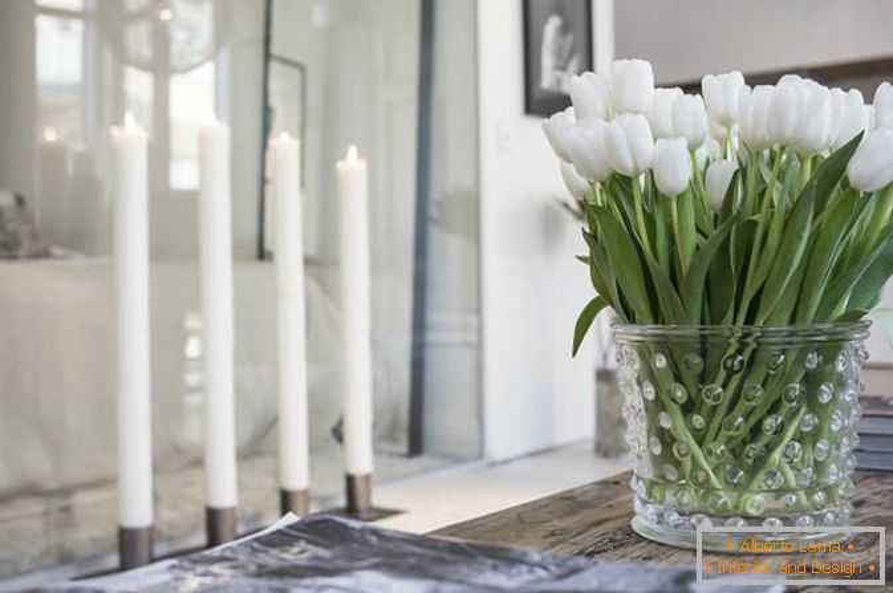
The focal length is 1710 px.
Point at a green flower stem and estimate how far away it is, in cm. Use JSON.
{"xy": [759, 235], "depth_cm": 133.8}
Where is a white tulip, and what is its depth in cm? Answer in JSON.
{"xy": [815, 122], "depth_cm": 129.5}
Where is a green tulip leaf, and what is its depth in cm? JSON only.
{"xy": [587, 321], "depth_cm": 148.2}
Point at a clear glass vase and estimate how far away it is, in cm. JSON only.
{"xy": [739, 426], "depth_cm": 132.6}
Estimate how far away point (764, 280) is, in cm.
133.4
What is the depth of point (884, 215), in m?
1.35
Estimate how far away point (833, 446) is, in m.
1.34
